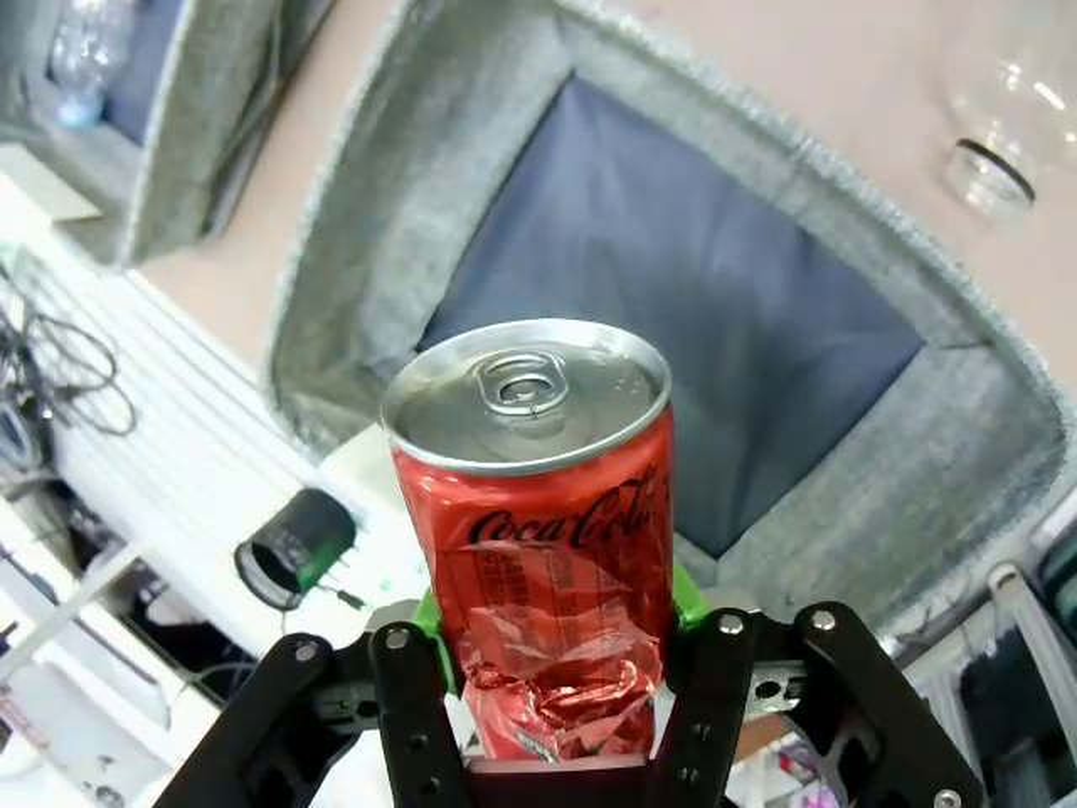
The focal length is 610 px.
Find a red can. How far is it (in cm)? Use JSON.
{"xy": [529, 428], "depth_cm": 10.1}
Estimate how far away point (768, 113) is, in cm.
15.3
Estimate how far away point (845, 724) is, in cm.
8.6
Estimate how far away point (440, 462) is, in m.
0.10
